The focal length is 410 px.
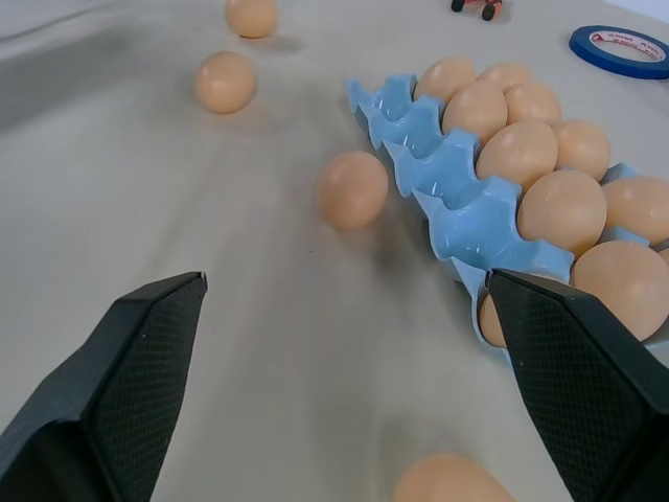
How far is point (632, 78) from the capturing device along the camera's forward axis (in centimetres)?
43.2

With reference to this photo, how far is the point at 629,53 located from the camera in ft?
1.553

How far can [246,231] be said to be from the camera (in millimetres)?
236

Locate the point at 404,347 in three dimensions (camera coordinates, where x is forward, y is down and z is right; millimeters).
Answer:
(193, 47, 35)

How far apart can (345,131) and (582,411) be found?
0.276 m

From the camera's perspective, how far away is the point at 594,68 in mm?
441

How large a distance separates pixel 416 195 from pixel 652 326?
0.125m

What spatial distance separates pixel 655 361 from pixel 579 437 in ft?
0.057

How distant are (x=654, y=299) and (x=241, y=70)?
285mm

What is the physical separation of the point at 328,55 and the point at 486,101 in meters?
0.188

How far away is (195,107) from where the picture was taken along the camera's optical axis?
1.042 feet

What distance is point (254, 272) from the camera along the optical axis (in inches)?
8.52

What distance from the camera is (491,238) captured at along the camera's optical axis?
22.2 cm

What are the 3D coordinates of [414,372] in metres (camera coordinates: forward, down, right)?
(0.184, 0.056, 0.038)

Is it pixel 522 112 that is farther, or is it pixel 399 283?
pixel 522 112

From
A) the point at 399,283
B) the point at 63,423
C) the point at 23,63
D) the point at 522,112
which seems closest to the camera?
the point at 63,423

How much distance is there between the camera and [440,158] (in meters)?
0.255

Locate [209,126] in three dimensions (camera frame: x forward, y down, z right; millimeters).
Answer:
(303, -91, -89)

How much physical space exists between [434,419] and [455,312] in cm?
6.1

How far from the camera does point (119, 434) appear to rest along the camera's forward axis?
0.060m

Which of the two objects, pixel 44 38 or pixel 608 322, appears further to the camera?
pixel 44 38

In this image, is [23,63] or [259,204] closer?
[259,204]

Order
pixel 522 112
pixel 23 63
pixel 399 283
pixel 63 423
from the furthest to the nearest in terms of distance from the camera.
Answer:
pixel 23 63 → pixel 522 112 → pixel 399 283 → pixel 63 423
